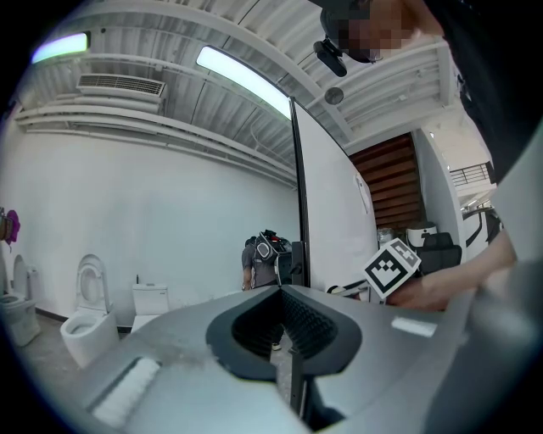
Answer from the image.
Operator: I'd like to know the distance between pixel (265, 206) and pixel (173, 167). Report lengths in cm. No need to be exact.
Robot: 164 cm
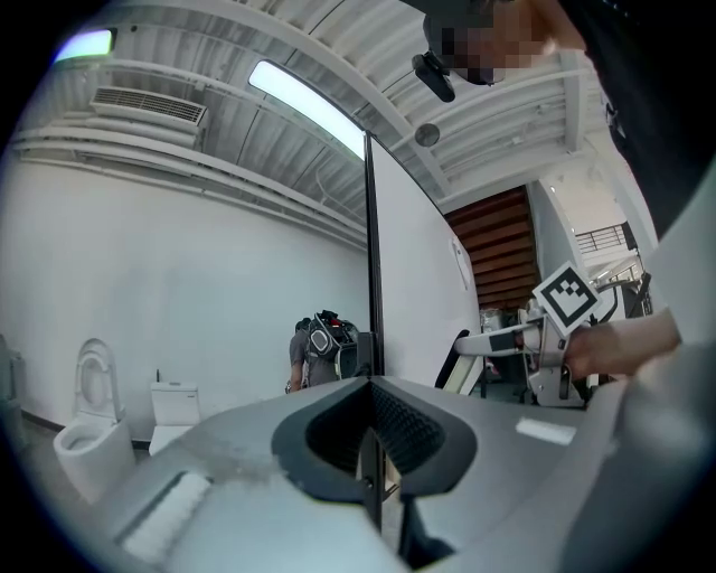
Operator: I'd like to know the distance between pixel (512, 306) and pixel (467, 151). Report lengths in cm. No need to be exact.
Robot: 268 cm
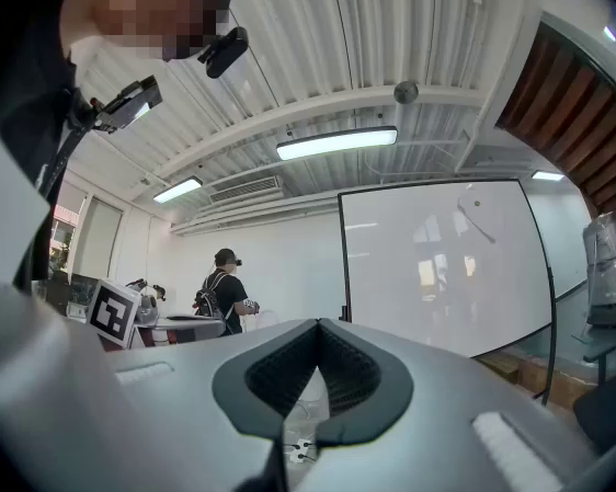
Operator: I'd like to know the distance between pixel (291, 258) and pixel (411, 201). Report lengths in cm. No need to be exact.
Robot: 214 cm
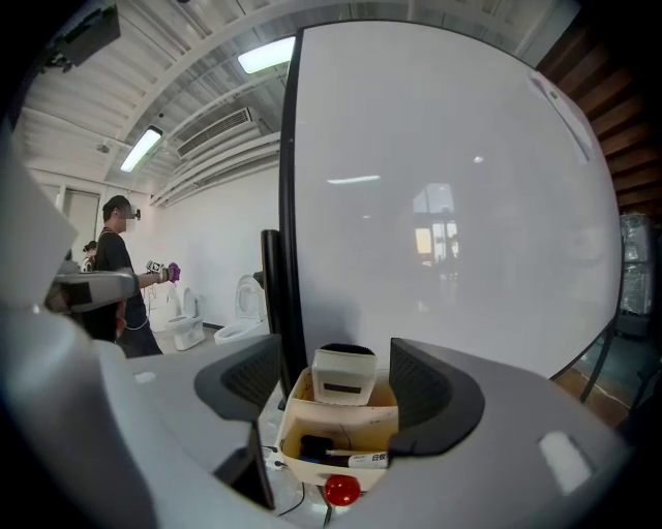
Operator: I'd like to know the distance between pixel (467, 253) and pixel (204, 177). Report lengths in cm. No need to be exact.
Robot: 306 cm
